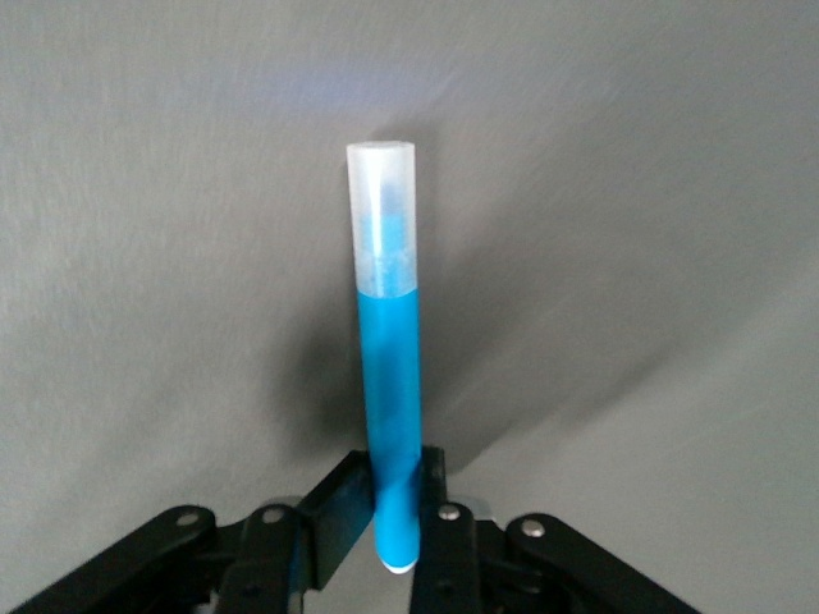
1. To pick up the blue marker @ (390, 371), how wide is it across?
Maybe 15 millimetres.
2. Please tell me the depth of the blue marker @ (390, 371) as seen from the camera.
About 124 millimetres.
